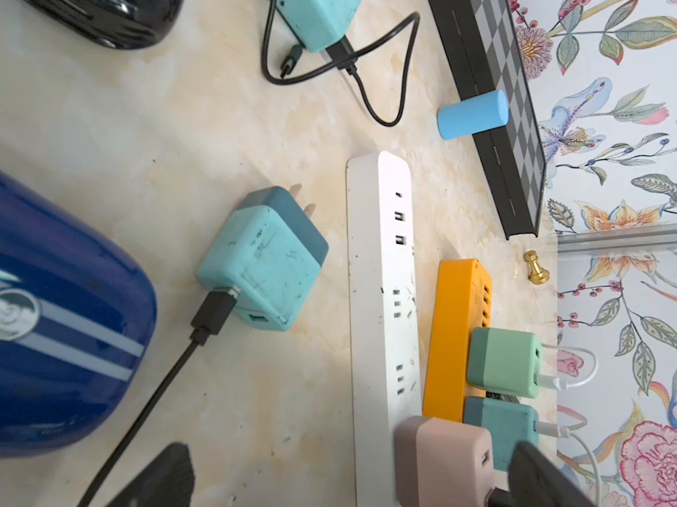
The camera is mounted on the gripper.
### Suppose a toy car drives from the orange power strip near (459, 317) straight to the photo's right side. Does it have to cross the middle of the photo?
no

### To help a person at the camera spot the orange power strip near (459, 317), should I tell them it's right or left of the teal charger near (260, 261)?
right

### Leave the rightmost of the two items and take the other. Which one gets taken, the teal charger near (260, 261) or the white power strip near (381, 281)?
the teal charger

